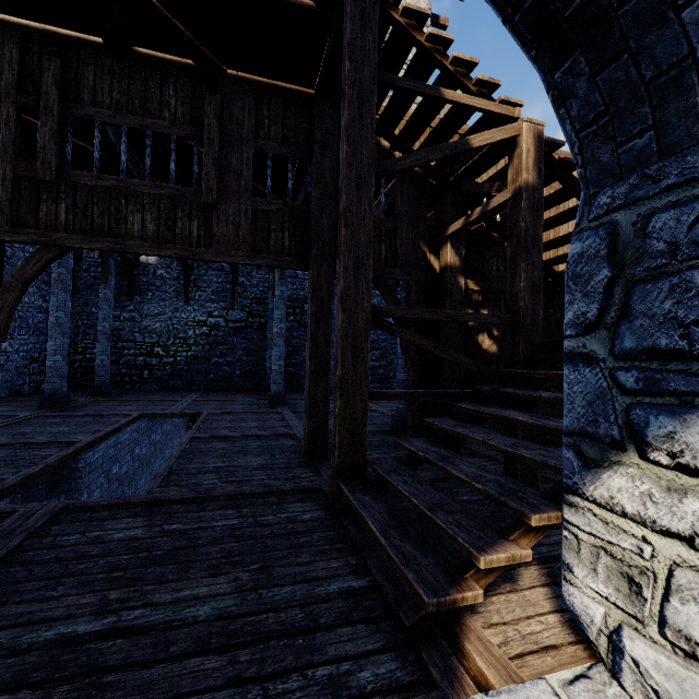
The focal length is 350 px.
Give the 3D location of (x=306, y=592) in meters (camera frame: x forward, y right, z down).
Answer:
(2.36, -0.29, 1.64)

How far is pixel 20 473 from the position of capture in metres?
4.40

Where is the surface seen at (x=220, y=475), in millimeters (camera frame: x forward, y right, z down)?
(4609, -1707, 1664)

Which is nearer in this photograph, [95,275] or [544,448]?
[544,448]

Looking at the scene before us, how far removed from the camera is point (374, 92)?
3805 millimetres

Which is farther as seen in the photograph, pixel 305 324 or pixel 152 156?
pixel 305 324

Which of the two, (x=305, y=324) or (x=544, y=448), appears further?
(x=305, y=324)

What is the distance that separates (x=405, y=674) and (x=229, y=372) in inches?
617

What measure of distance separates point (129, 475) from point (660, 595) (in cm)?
934

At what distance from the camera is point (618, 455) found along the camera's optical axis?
5.56 ft

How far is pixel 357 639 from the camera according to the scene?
1.97 metres

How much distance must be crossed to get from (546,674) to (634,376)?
5.06 feet

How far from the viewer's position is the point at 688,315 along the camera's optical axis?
1.45m

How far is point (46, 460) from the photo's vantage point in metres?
4.95

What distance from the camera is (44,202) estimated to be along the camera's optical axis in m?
4.71

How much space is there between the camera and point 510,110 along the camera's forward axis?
14.4ft

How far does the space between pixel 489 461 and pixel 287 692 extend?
15.5ft

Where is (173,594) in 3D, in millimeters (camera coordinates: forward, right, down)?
(2301, -1161, 1614)

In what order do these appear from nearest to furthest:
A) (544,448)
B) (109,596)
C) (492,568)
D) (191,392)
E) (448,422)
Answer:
1. (492,568)
2. (109,596)
3. (544,448)
4. (448,422)
5. (191,392)

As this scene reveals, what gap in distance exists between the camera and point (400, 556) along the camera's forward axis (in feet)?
7.30

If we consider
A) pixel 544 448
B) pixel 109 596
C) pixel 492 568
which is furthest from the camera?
pixel 544 448

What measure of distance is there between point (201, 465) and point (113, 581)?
2.63m

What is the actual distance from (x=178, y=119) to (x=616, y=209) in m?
5.87
